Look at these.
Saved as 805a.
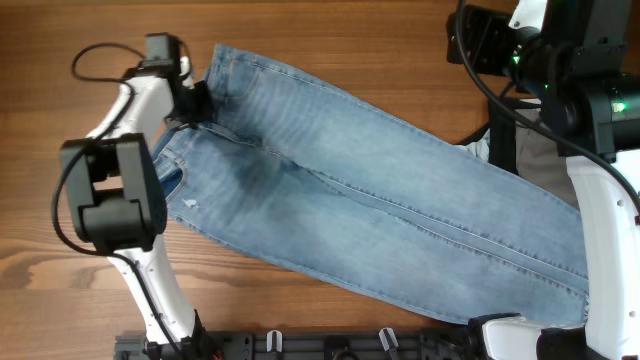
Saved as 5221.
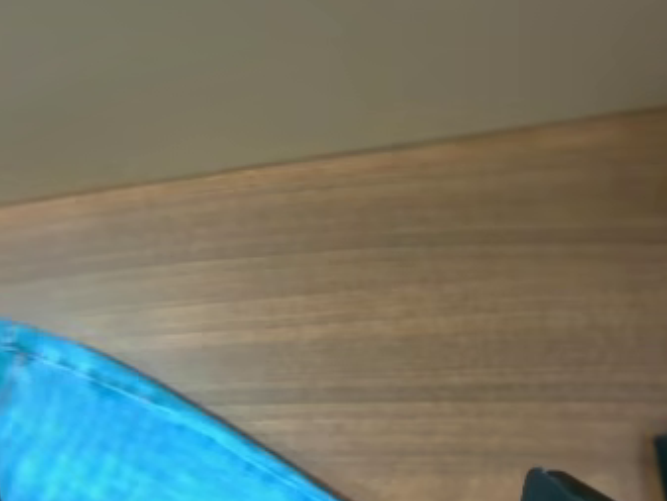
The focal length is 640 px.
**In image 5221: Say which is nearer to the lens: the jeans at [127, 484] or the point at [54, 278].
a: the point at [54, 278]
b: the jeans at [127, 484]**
b

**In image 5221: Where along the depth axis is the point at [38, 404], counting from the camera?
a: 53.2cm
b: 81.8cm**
a

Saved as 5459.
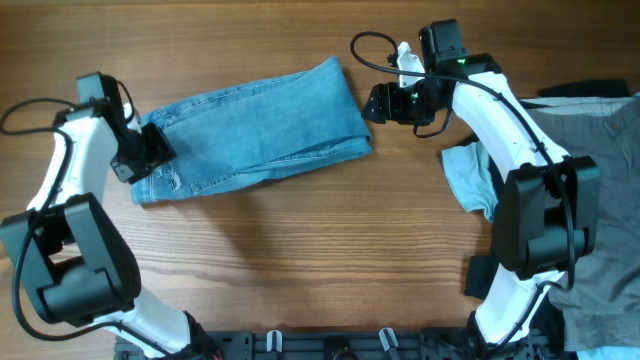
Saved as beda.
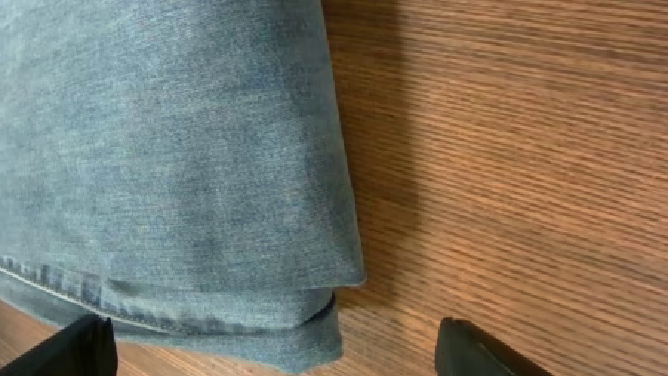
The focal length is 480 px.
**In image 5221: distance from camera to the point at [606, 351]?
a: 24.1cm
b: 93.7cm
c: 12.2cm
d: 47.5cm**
d

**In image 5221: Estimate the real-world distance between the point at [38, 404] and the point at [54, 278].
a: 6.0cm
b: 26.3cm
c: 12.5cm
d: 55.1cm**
c

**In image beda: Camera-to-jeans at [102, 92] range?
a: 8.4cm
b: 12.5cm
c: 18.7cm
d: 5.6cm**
c

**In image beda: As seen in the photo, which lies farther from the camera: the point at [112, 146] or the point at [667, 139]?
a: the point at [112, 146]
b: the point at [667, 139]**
a

